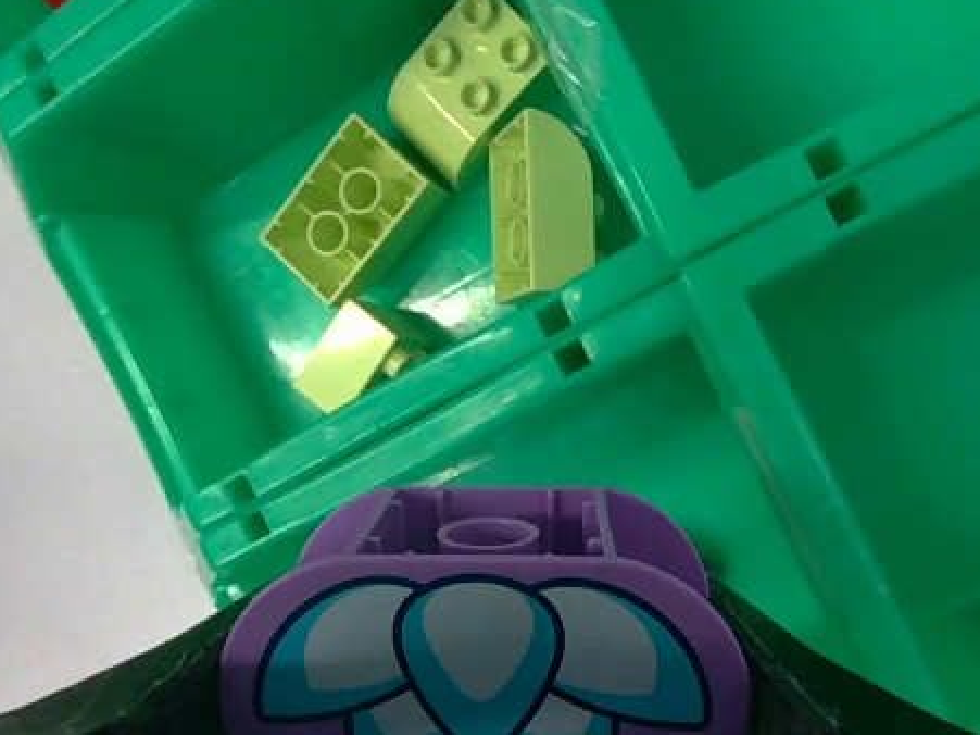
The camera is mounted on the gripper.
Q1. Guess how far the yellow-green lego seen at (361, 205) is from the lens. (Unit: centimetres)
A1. 25.4 centimetres, roughly.

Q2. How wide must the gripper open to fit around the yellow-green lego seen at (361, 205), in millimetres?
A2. roughly 47 millimetres

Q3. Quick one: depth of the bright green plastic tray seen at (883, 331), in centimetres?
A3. 24.0 centimetres from the camera.

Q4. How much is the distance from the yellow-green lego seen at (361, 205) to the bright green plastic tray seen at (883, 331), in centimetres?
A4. 15.6 centimetres or so.

